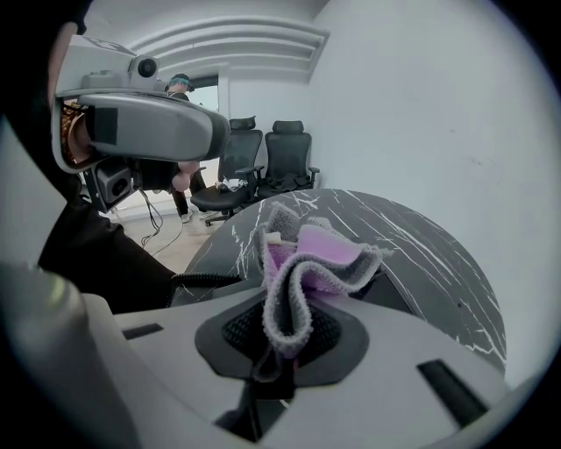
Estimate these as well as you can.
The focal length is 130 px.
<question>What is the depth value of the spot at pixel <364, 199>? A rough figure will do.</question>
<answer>18 inches</answer>
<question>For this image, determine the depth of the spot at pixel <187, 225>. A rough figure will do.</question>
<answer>57 inches</answer>
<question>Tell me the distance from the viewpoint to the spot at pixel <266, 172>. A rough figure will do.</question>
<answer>55 inches</answer>
